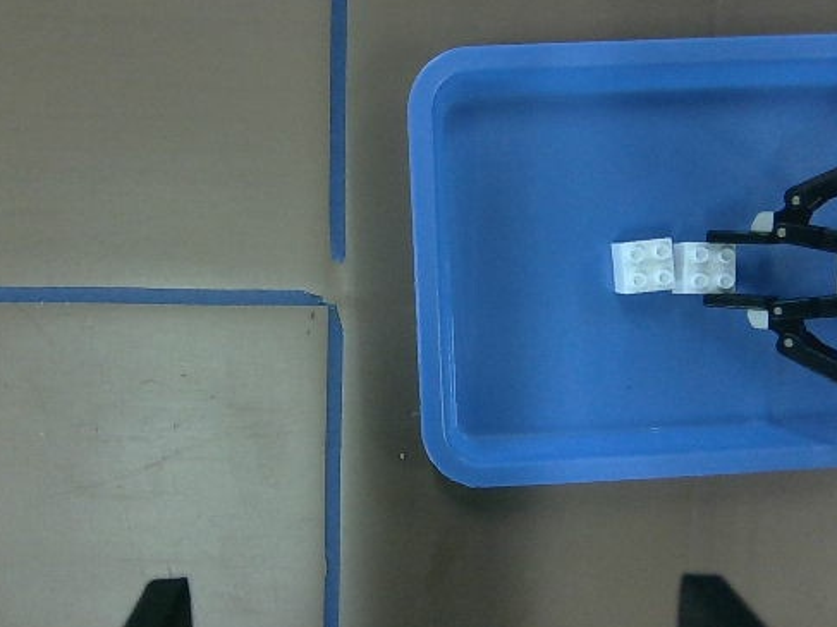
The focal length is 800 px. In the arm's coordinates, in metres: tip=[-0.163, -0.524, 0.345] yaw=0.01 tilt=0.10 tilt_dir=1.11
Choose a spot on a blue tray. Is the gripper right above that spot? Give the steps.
Blue tray: pixel (557, 150)
Spot straight below the gripper: (377, 372)
Error right in the picture ≈ 0.117 m
Error up in the picture ≈ 0.140 m
Picture right, in the arm's axes = (cos(yaw), sin(yaw)) = (cos(0.01), sin(0.01)) = (1.000, 0.010)
Picture up, in the arm's axes = (-sin(yaw), cos(yaw)) = (-0.010, 1.000)
Move = error right × picture right + error up × picture up = 0.117 × (1.000, 0.010) + 0.140 × (-0.010, 1.000) = (0.116, 0.141) m
Target = tip + move = (-0.163, -0.524) + (0.116, 0.141) = (-0.047, -0.383) m
Length of the move = √(0.116² + 0.141²) = 0.183 m
Lined up (within 0.02 m)? 0.183 ≥ 0.02, so no
